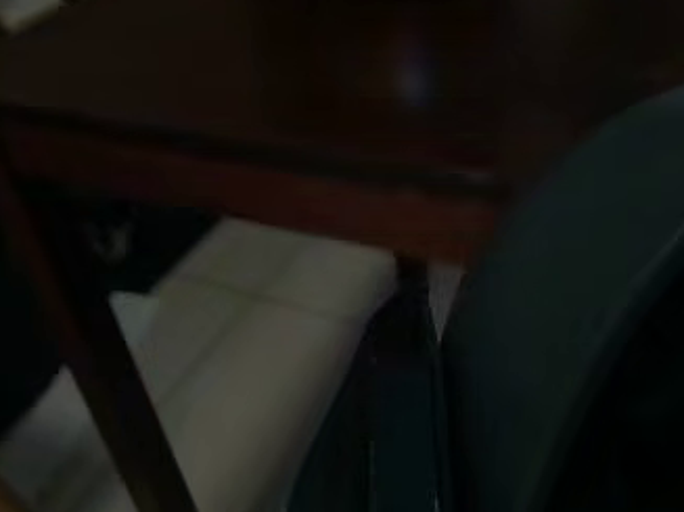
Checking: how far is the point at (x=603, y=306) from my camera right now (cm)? 6.7 cm
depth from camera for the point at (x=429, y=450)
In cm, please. 7.4 cm
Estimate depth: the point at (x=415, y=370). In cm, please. 8.3 cm
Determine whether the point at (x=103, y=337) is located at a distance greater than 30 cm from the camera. Yes
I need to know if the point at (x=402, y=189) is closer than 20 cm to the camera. No
